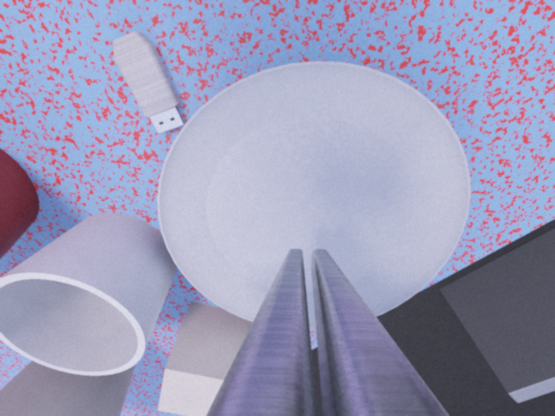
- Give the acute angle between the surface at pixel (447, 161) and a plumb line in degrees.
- 57 deg.
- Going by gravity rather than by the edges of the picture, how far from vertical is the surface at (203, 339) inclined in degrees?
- 0 deg.
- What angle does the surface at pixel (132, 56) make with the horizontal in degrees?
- 0 deg.
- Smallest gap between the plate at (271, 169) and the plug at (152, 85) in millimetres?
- 9 millimeters.
